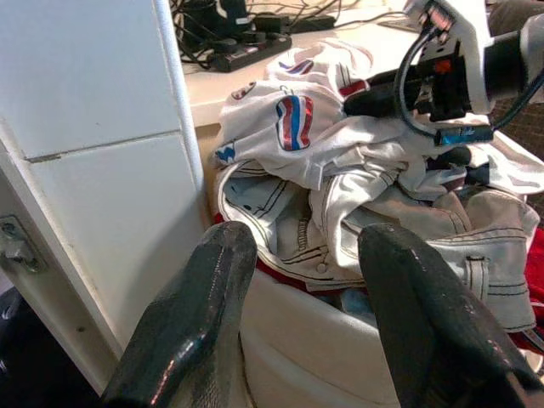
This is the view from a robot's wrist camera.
pixel (285, 229) camera range - 0.314 meters
camera depth of pixel (67, 198) - 0.303 meters
direct distance pixel (418, 47)–pixel (67, 198) - 0.312 meters
pixel (85, 143) or pixel (186, 161) farther away - pixel (186, 161)
pixel (233, 127)–pixel (275, 36) distance - 0.598 meters
pixel (275, 36) distance from viewpoint - 0.820 meters
